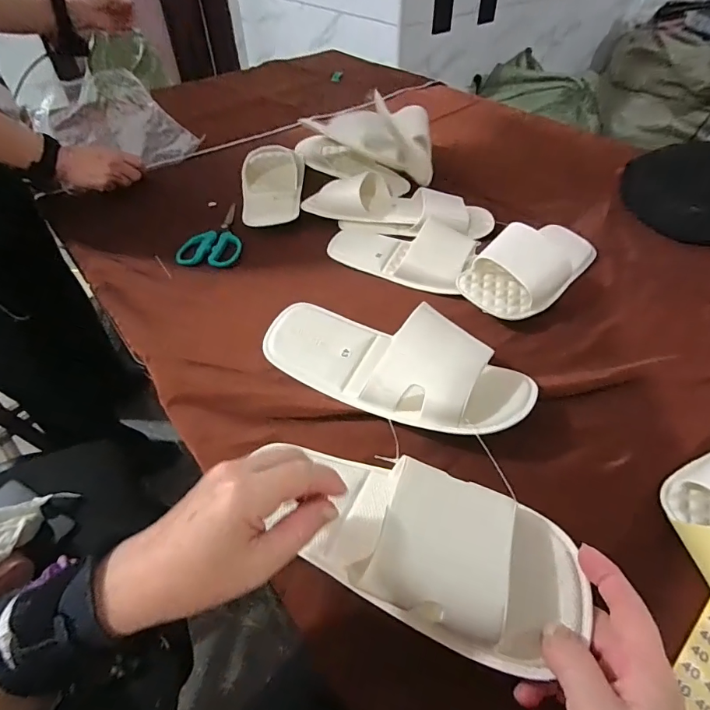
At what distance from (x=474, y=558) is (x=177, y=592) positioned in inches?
6.79

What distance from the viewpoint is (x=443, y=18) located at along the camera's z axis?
1764 mm

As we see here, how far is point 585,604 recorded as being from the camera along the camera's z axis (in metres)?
0.280

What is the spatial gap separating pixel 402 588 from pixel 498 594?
57 millimetres

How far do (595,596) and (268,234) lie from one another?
1.946 feet

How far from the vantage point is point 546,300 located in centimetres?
53.5

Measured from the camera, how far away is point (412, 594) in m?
0.264

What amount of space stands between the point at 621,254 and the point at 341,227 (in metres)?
0.403

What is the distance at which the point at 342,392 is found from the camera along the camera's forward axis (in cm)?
45.1

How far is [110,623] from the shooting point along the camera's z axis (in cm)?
23.0

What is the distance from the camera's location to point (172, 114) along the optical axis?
107.2cm

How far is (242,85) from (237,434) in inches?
44.16

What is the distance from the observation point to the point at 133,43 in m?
1.189

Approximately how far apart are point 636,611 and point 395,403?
227 mm

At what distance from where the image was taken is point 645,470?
0.396m

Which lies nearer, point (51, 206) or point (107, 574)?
point (107, 574)

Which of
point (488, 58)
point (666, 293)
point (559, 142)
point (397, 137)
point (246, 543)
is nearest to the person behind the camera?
point (246, 543)

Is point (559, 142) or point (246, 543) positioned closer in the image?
point (246, 543)

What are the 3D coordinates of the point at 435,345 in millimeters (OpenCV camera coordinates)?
(76, -9, 414)

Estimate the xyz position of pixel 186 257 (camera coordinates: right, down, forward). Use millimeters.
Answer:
(-240, -139, 628)

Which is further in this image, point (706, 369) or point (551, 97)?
point (551, 97)

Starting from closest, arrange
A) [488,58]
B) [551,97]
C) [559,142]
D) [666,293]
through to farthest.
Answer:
1. [666,293]
2. [559,142]
3. [551,97]
4. [488,58]

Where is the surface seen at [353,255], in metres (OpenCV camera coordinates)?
(-0.002, -0.138, 0.615)
